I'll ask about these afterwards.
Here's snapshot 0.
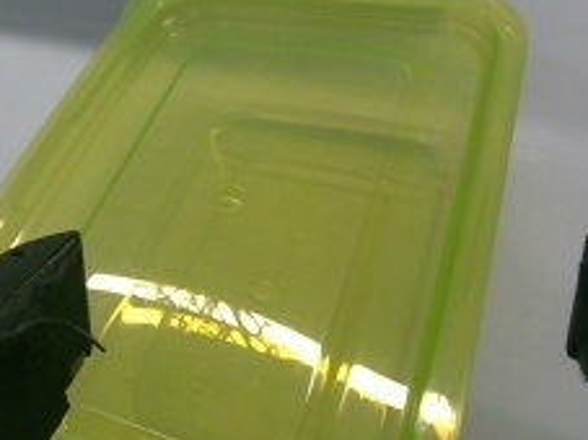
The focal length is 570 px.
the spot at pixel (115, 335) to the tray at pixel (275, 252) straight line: 5.4 centimeters
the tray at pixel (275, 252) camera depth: 17.4 centimeters
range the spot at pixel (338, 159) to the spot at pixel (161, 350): 8.4 centimeters
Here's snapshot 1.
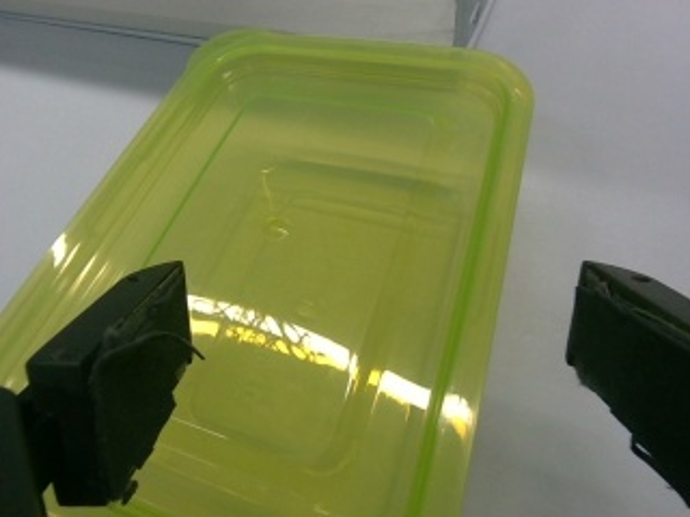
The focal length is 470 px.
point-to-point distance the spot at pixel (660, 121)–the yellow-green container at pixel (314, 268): 15.3 centimeters
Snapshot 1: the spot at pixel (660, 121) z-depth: 19.1 centimeters
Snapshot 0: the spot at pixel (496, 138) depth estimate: 18.5 centimeters
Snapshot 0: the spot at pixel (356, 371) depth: 15.2 centimeters
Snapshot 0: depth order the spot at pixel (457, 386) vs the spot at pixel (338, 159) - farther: the spot at pixel (338, 159)
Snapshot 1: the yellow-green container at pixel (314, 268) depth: 17.2 centimeters
